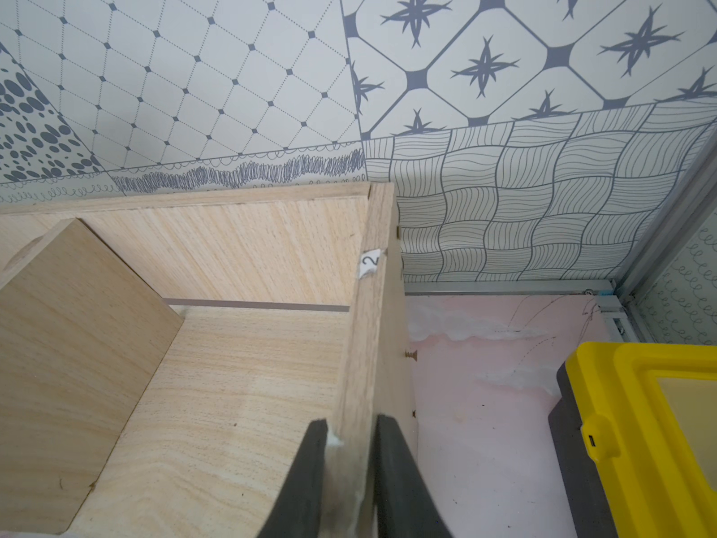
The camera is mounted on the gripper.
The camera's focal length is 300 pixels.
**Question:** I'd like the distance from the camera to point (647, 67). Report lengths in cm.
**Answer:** 29.9

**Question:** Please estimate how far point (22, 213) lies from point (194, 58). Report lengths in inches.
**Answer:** 9.3

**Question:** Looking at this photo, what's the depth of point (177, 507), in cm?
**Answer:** 17.6

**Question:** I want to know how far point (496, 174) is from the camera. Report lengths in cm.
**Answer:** 39.6

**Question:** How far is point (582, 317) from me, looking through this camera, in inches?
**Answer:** 18.4

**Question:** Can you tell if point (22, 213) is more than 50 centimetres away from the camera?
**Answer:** no

